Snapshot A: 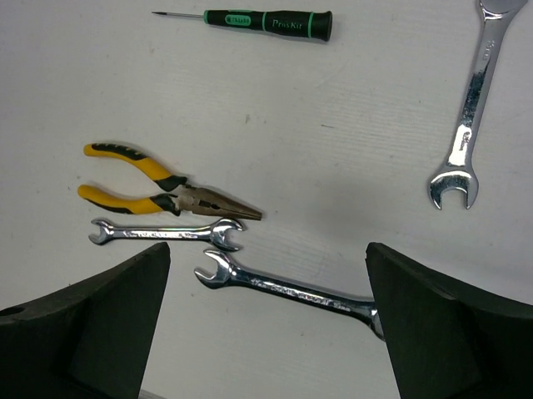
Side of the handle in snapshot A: left.
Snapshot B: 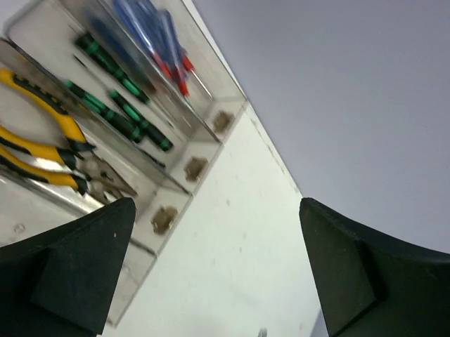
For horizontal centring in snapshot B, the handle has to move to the right.
